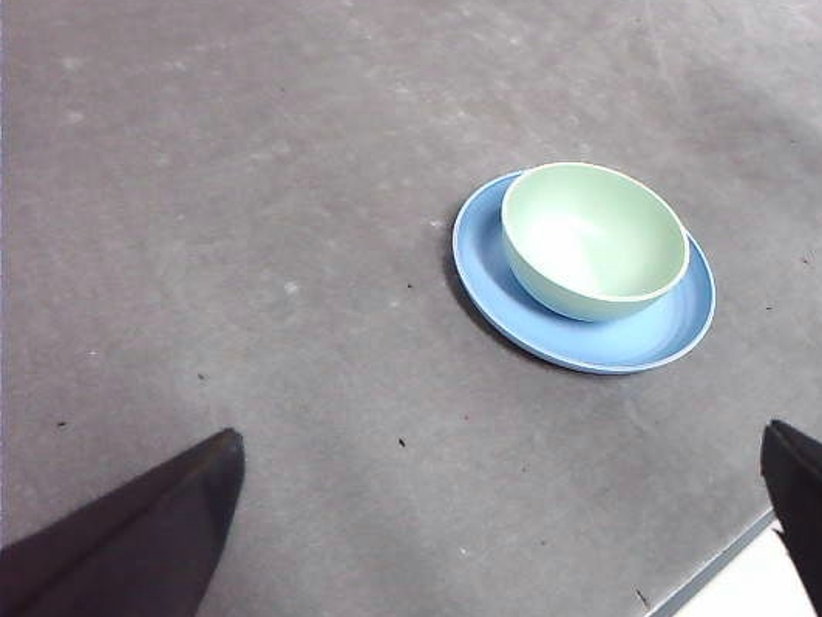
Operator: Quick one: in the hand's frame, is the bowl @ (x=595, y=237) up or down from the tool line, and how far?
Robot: Down by 9.3 cm
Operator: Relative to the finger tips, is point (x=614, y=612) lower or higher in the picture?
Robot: Lower
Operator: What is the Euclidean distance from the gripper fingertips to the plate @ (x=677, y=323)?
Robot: Approximately 40.4 cm
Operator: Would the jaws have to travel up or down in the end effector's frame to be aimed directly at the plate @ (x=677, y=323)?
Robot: Down
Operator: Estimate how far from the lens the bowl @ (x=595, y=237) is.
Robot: Approximately 54.9 cm
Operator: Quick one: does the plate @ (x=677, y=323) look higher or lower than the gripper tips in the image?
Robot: Higher
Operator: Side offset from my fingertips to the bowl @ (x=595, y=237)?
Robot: Right by 6.9 cm
